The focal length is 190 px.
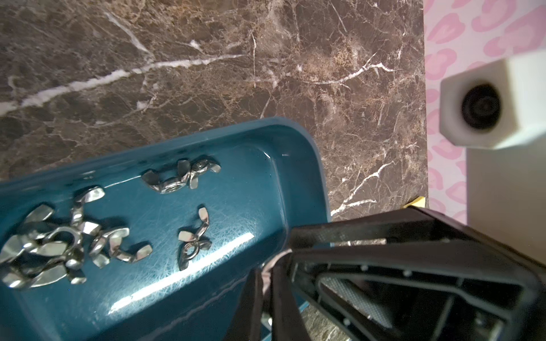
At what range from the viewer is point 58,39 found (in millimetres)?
132

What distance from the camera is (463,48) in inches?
16.20

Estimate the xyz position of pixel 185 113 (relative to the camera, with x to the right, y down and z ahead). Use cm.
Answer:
(-7.4, -4.9, 17.5)

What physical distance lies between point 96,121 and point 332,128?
0.256 m

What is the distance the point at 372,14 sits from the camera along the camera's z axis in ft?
0.989

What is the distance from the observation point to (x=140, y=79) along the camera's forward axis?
15.7cm

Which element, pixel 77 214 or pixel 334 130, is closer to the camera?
pixel 77 214

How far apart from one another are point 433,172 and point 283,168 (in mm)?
528

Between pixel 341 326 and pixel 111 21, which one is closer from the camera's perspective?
pixel 341 326

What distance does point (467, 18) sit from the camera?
0.396 metres

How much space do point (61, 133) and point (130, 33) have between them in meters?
0.087

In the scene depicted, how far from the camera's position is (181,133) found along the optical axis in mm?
175

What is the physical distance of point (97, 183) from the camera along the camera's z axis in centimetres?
14.3

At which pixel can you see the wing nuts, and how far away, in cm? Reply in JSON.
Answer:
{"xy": [59, 245], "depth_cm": 12.9}

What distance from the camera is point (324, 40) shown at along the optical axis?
0.832 feet

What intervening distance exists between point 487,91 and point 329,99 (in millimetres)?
201

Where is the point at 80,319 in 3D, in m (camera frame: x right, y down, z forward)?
(-0.141, 0.106, 0.144)

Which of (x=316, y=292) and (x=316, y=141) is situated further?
(x=316, y=141)
